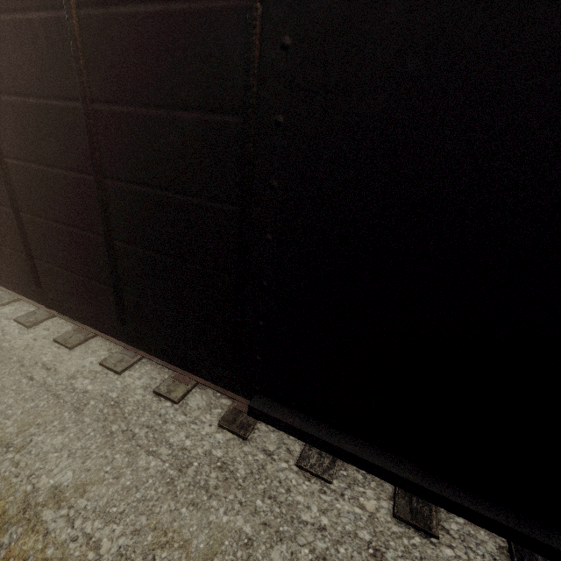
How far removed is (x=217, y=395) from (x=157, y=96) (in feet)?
11.3

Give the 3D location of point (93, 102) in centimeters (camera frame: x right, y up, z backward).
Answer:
(-133, 127, -199)

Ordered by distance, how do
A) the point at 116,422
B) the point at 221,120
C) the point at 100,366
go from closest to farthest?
1. the point at 221,120
2. the point at 116,422
3. the point at 100,366

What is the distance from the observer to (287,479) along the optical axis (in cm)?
298

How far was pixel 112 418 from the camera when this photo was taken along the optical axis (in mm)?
3504

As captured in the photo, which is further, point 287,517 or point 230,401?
point 230,401

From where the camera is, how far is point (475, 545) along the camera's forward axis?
2643 mm

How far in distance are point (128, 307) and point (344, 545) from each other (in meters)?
3.01

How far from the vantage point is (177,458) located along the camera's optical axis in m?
3.16

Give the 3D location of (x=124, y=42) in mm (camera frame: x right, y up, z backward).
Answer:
(-959, 1467, -1729)

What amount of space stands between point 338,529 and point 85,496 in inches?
98.8

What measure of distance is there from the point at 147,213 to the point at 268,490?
294 centimetres

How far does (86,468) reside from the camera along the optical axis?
301 cm

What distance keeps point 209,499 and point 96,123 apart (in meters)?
3.55

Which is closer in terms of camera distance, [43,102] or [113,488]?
[43,102]

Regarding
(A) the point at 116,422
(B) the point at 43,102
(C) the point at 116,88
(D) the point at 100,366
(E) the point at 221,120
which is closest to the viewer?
(E) the point at 221,120

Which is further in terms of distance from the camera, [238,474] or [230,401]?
[230,401]

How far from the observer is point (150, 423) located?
343cm

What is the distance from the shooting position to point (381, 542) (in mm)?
2604

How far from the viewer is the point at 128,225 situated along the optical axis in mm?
2301

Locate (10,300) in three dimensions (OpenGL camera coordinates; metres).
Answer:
(-5.01, -0.37, -5.22)

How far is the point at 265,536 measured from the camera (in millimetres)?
2658

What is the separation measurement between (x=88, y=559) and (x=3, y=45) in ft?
13.9
